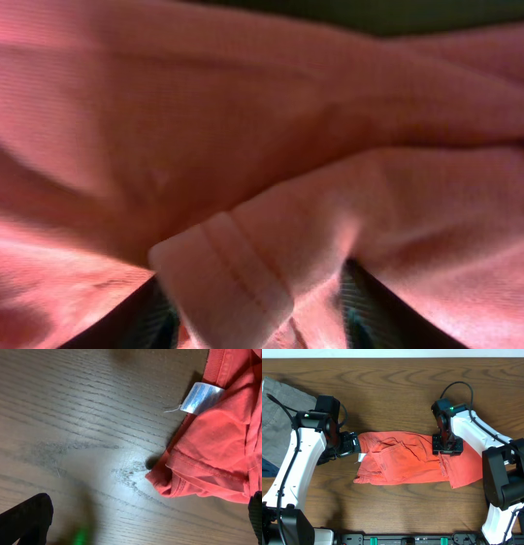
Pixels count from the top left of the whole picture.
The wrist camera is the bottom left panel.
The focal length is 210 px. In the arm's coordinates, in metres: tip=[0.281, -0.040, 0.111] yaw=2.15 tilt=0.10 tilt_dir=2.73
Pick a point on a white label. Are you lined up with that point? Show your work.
White label: at (201, 397)
Where the gripper would land: (140, 415)
Gap right in the image: about 0.058 m
Gap up in the image: about 0.019 m
Image right, in the arm's axes = (cos(yaw), sin(yaw)) = (cos(2.15), sin(2.15)) = (-0.547, 0.837)
Image up, in the arm's axes = (-sin(yaw), cos(yaw)) = (-0.837, -0.547)
Move = gap right * image right + gap up * image up = 0.058 * (-0.547, 0.837) + 0.019 * (-0.837, -0.547) = (-0.048, 0.038) m
Target = tip + move = (0.281, -0.040) + (-0.048, 0.038) = (0.233, -0.002) m
Distance to move = sqrt((-0.048)^2 + 0.038^2) = 0.061 m
Lined up (within 0.02 m)? 0.061 >= 0.02, so no
